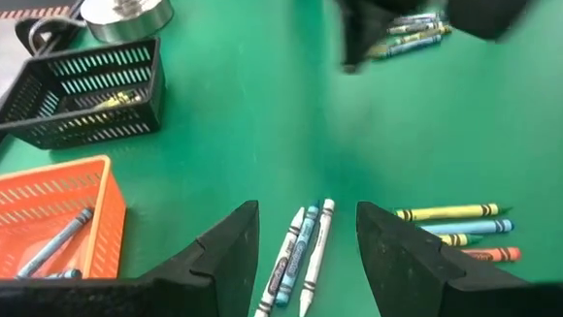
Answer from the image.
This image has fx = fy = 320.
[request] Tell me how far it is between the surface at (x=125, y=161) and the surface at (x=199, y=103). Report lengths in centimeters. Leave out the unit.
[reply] 10.1
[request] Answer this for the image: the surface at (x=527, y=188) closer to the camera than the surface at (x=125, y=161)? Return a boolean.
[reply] true
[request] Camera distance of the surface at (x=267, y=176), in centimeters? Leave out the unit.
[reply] 29.0
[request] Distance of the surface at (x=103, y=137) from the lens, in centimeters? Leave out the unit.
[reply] 32.9
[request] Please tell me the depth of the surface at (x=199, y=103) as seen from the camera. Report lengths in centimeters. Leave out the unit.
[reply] 36.0
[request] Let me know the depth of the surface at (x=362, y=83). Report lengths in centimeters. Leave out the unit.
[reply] 35.1
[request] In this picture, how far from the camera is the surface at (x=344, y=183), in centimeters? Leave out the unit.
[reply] 27.8
